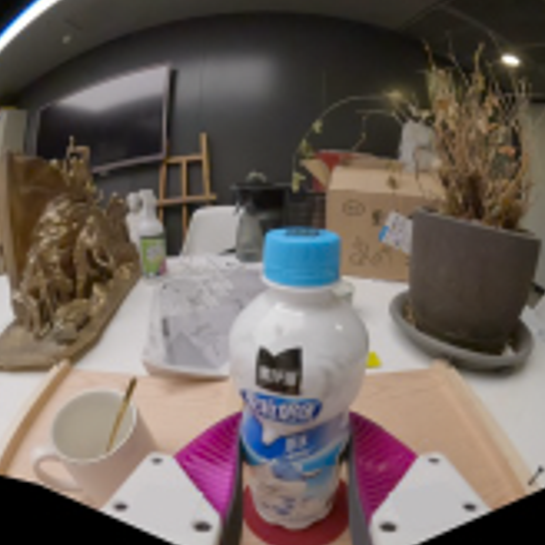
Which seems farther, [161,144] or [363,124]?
[363,124]

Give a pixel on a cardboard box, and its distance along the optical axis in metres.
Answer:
(373, 214), 0.654 metres

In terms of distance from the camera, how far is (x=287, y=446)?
100 mm

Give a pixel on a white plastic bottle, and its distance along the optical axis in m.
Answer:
(297, 383), 0.087 m

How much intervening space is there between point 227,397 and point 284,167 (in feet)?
7.151

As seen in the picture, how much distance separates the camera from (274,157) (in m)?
2.210

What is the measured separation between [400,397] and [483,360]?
13.2cm

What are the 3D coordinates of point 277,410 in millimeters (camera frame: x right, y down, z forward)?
(1, 47, 91)

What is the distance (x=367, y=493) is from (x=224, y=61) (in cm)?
267.4

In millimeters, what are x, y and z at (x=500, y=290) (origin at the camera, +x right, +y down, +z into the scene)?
(297, 15, 295)

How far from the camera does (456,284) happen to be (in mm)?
328

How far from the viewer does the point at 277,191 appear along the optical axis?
2.115m

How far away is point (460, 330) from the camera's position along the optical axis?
34.4 centimetres

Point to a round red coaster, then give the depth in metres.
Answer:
[297, 536], 0.144 metres

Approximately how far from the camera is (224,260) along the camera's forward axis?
816 millimetres

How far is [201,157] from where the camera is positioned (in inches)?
83.66

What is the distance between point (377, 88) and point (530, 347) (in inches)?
100.35

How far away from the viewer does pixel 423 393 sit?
294 mm

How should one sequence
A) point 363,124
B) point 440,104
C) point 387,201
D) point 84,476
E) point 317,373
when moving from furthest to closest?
1. point 363,124
2. point 387,201
3. point 440,104
4. point 84,476
5. point 317,373

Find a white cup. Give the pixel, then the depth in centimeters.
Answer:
(84,436), 18.6 centimeters

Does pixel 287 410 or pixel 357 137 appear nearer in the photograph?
pixel 287 410

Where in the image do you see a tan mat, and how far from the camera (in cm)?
(423, 427), 24.3 cm
